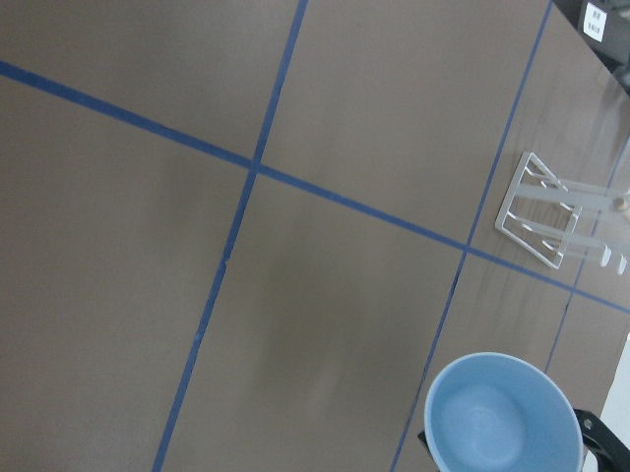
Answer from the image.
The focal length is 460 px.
Input: What's the length of the vector from the surface at column 149, row 286 to the surface at column 499, row 180? Roughly is fine. Say it as you would aloud.
Output: Fifty-four centimetres
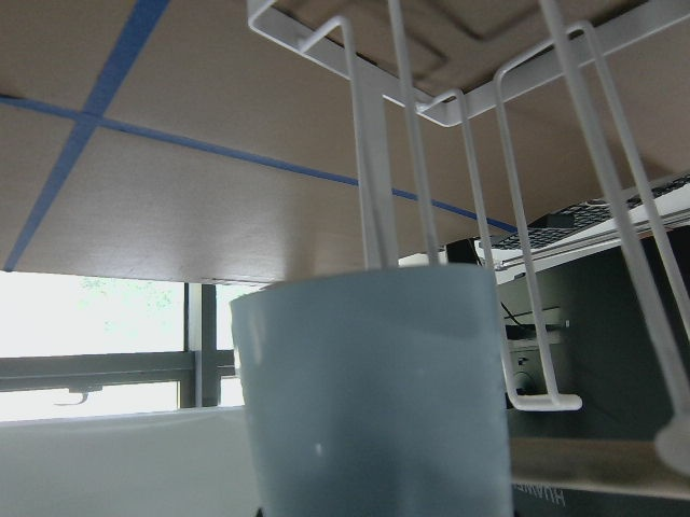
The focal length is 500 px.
Input: What's the length of the vector from the surface at column 538, row 455 to the surface at column 114, row 254? Roughly is fine. Say it as you would aloud.
Output: Forty-eight centimetres
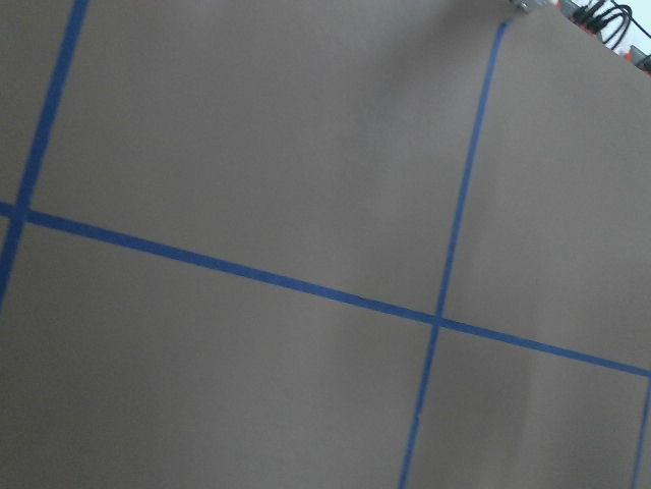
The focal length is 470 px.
Input: What's the length of the vector from the surface at column 106, row 139 to the surface at column 217, row 340? Roughly is fine. Say it as you would aloud.
Output: Nineteen centimetres
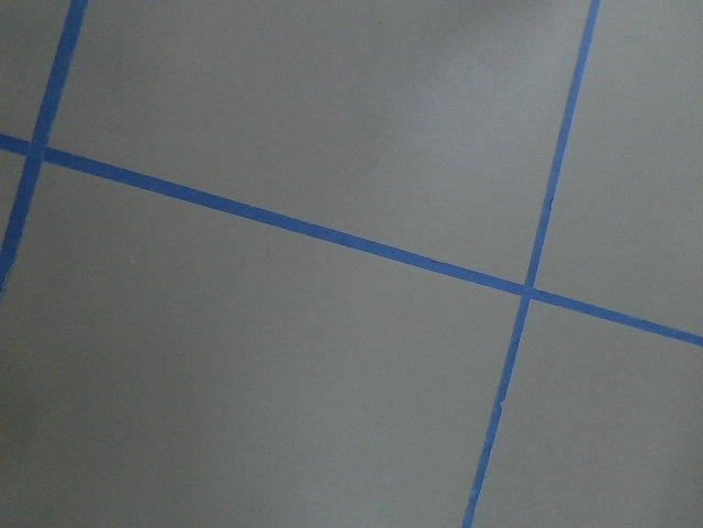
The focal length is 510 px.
Input: What's the length of the vector from the surface at column 346, row 211 to the surface at column 580, row 91? Roughly is fine. Say it as you would aloud.
Output: Twenty-five centimetres
